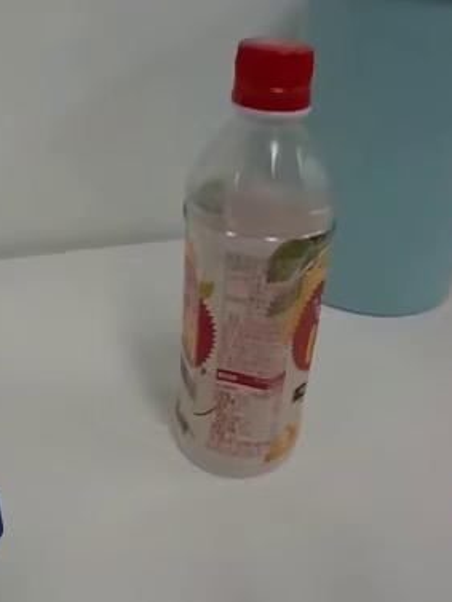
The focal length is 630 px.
> Is it the case that pixel (353,392) is closer to the camera than the red cap @ (272,75)? True or false?
false
> Say the depth of pixel (2,265).
0.487m
> Please compare pixel (293,90) and pixel (256,546) and say which is nearer to the camera.
pixel (293,90)
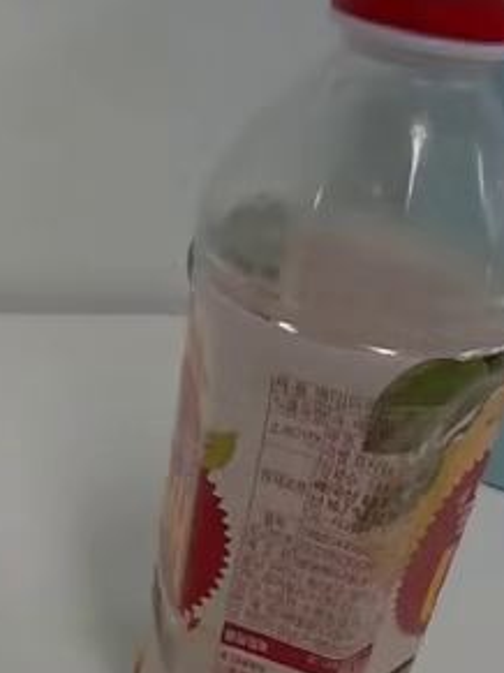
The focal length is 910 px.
> Is it the case that pixel (324,493) is closer to the camera than pixel (65,355)? True or false?
true
> Say the depth of the bottle @ (341,429).
0.157m
> Please compare pixel (144,516) and pixel (162,176) and say which is nearer to the camera.
pixel (144,516)
